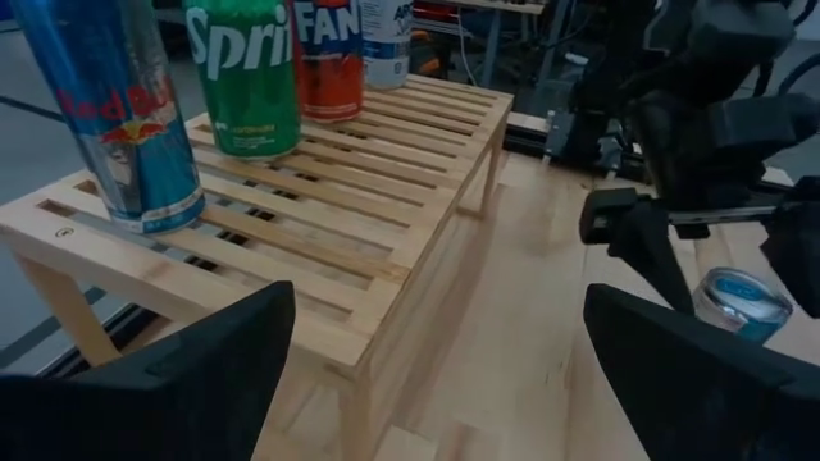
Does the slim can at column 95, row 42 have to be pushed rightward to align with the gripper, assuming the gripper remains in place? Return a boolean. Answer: true
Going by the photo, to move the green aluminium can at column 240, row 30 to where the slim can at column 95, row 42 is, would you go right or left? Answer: left
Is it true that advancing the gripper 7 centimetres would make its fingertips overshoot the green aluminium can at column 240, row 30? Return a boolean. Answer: false
